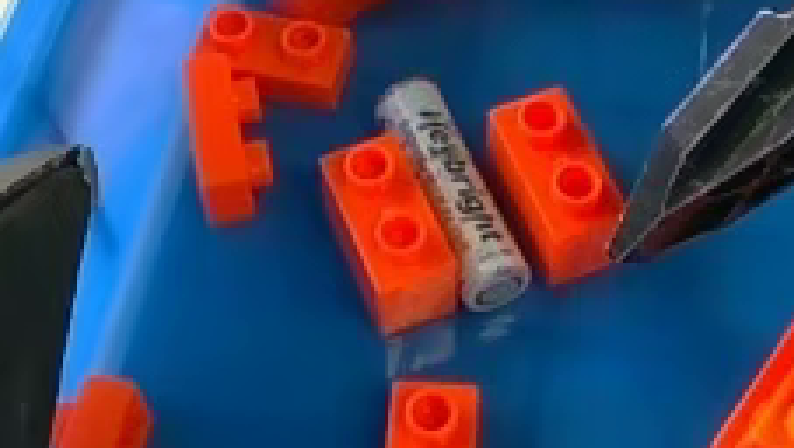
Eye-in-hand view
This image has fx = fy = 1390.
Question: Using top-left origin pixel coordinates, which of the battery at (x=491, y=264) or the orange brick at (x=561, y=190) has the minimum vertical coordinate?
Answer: the orange brick

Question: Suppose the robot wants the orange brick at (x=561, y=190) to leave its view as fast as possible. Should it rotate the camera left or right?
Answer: left

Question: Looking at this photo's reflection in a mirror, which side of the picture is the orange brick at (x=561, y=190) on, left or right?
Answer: left

